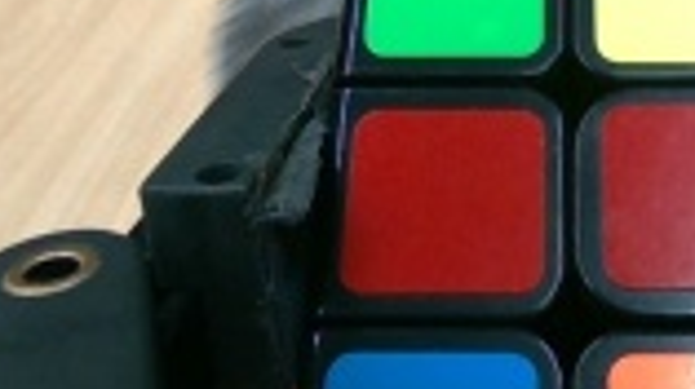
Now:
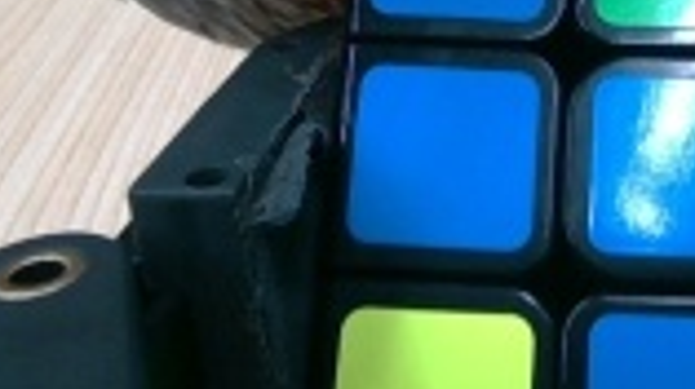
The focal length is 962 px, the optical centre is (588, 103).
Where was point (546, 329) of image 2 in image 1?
moved
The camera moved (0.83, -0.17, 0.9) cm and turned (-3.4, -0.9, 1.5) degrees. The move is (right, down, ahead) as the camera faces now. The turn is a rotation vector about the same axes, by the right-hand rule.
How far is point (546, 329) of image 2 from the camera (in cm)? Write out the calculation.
Match in image 1: it moved, so can't triangulate
Estimated depth ≈ 8.1 cm
